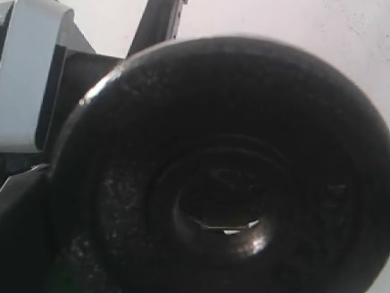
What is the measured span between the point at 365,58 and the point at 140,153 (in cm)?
27.8

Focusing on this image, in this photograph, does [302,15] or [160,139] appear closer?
[160,139]

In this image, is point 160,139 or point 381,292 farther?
point 381,292

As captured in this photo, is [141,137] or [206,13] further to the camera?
[206,13]

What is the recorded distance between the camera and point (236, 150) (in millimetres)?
100

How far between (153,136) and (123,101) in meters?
0.01

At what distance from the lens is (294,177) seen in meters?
0.10

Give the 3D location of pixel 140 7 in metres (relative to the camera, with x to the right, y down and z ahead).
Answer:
(-0.082, -0.210, 0.654)

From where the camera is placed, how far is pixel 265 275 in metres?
0.11

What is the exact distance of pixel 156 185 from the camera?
103 mm

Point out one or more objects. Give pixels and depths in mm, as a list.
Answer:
- black plate [286, 118]: 97 mm

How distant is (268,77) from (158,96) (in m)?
0.02

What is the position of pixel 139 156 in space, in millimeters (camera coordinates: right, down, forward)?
(-12, 2, 100)

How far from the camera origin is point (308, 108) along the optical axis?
0.10 metres

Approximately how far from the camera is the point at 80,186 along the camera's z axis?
0.10m

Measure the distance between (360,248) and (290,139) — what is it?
0.101 ft

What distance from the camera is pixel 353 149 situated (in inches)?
3.85

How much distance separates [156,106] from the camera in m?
0.10
